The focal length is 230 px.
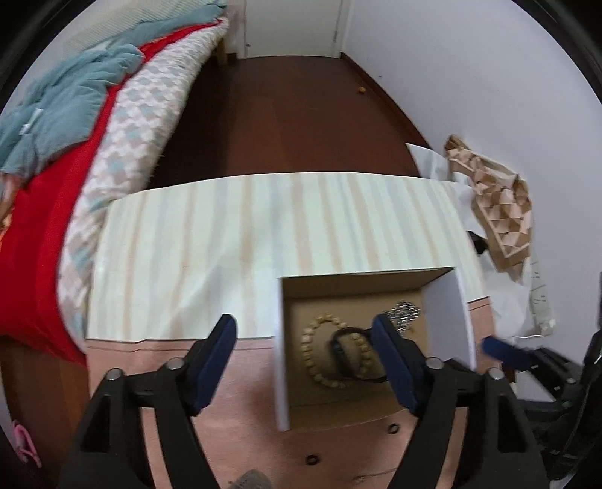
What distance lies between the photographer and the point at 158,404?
53 mm

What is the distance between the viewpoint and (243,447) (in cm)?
17.3

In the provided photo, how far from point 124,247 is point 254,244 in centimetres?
18.6

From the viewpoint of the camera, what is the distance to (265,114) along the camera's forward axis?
106.4cm

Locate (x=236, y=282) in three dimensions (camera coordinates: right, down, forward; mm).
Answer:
(-71, 29, 241)

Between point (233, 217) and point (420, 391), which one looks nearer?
point (420, 391)

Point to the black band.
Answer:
[341,350]

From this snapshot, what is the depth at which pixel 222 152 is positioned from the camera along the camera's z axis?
3.029 feet

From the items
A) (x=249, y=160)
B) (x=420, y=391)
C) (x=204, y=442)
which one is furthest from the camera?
(x=249, y=160)

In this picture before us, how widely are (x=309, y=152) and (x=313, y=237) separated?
822mm

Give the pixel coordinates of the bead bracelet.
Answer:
(312,361)

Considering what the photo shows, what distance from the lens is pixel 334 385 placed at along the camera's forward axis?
0.207 m

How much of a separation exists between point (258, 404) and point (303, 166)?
2.949ft

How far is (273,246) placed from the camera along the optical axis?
264 millimetres

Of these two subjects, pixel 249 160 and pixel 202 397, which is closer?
pixel 202 397

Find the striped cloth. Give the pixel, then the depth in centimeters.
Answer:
(226, 233), 26.3 centimeters

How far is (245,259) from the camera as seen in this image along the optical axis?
0.829 feet

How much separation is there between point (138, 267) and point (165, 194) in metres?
0.112

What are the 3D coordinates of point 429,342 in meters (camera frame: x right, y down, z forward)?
(0.151, 0.105, 0.233)

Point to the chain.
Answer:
(405, 314)

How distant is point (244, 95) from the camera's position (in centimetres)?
114.3
